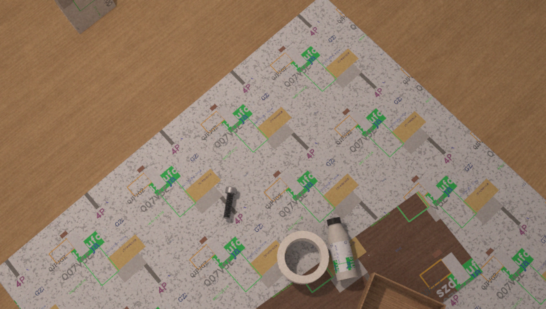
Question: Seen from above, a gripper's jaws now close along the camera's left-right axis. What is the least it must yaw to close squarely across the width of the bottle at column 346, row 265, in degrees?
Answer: 7

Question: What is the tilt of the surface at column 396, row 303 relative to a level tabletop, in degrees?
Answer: 0

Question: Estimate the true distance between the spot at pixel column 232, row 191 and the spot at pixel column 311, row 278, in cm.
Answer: 25.1

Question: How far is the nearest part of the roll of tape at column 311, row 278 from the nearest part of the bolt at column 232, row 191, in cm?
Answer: 12.4

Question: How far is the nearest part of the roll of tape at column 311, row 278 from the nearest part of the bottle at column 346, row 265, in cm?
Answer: 0.7

